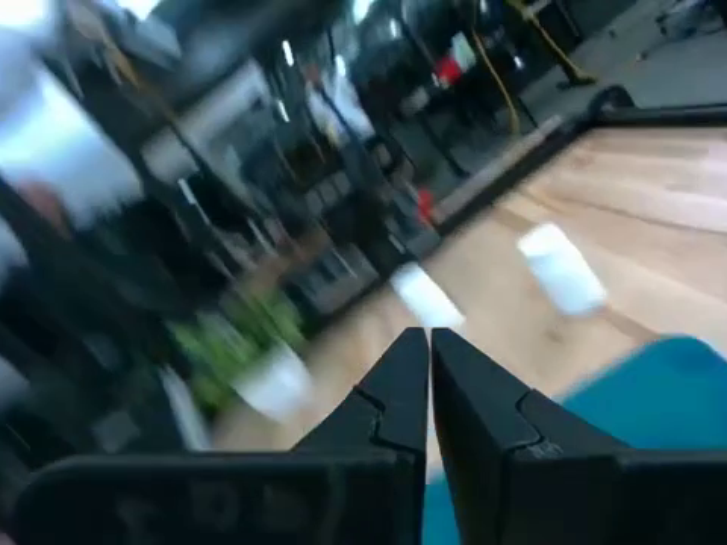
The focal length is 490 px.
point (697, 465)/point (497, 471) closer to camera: point (697, 465)
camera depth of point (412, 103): 398.9 centimetres
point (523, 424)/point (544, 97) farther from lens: point (544, 97)
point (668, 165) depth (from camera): 47.9 centimetres
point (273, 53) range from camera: 384.7 centimetres
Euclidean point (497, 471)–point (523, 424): 0.7 centimetres
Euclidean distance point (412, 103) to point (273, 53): 115.7 centimetres
